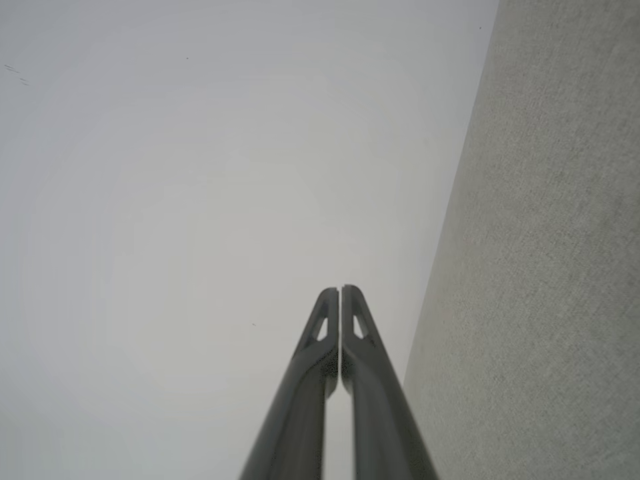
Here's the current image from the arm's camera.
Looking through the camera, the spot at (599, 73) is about 0.17 metres away.
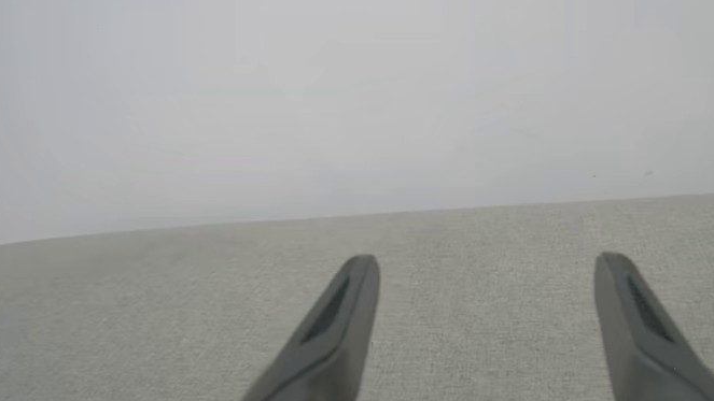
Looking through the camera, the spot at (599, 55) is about 0.58 metres away.
